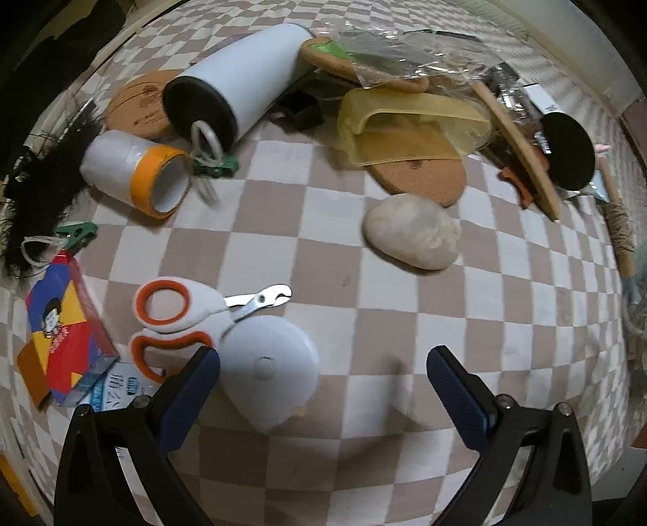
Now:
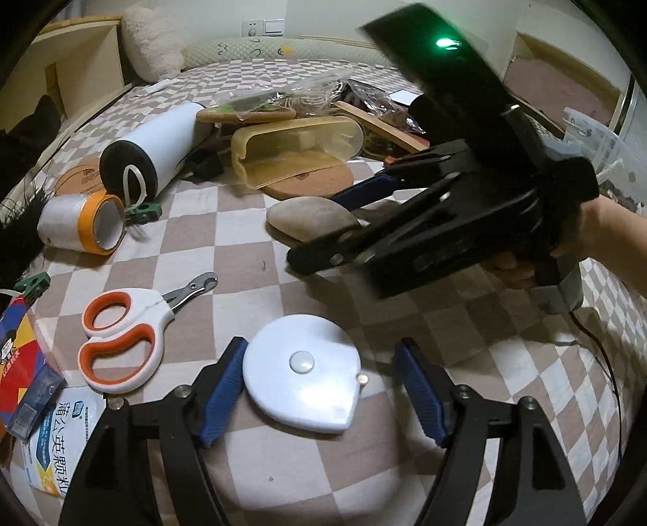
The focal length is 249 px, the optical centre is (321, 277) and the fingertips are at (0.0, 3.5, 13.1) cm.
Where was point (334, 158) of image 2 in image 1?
[452, 147]
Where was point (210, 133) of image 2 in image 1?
[314, 71]
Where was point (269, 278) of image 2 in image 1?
[349, 298]
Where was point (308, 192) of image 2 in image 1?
[416, 189]
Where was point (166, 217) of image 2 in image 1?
[243, 175]
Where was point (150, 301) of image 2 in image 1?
[211, 304]
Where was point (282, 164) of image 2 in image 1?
[394, 138]
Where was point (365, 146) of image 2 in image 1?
[488, 143]
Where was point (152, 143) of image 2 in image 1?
[234, 82]
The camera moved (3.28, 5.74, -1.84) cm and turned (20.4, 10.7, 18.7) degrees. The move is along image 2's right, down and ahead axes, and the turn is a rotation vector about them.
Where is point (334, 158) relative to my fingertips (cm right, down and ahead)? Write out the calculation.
Match in image 1: (452, 147)
Lens distortion: too large to triangulate
Estimated depth ≈ 24.7 cm
Right of the camera ≈ 1.4 cm
Down from the camera ≈ -12.9 cm
Offset = (right, down, depth) - fingertips = (1.4, -12.9, 24.7) - (0.0, 3.5, 13.1) = (1.4, -16.4, 11.6) cm
If I closed now, would that point be between the fingertips? no
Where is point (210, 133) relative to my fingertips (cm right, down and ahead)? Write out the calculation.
Match in image 1: (314, 71)
Lens distortion: too large to triangulate
Estimated depth ≈ 21.4 cm
Right of the camera ≈ -11.8 cm
Down from the camera ≈ -15.4 cm
Offset = (right, down, depth) - fingertips = (-11.8, -15.4, 21.4) - (0.0, 3.5, 13.1) = (-11.8, -18.9, 8.3) cm
If I closed now, would that point be between the fingertips? no
